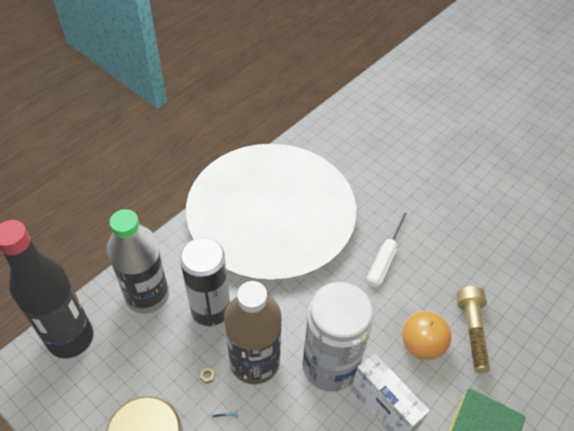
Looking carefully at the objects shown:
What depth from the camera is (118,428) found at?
0.68 metres

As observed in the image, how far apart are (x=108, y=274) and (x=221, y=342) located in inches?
7.50

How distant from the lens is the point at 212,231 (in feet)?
2.87

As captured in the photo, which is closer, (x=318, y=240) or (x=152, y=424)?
(x=152, y=424)

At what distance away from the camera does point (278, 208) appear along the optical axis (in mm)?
911

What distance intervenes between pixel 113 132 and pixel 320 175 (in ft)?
3.60

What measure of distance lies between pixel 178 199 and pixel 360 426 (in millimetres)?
1093

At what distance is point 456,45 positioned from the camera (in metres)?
1.16

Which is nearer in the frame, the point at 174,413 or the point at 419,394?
the point at 174,413

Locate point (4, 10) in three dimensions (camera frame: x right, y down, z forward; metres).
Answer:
(-1.025, -0.742, 2.204)

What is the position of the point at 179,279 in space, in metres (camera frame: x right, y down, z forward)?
(-0.148, 0.088, 0.838)

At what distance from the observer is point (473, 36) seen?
118.3 centimetres

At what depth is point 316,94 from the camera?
197.4 cm

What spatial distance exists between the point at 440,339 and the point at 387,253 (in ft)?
0.51

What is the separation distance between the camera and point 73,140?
1.82 m

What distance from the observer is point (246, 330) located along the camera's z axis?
25.65 inches

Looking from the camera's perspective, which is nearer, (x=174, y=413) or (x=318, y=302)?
(x=318, y=302)

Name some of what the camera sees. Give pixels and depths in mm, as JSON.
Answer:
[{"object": "screwdriver", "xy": [383, 259], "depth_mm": 842}, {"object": "plate", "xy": [273, 210], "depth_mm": 909}]
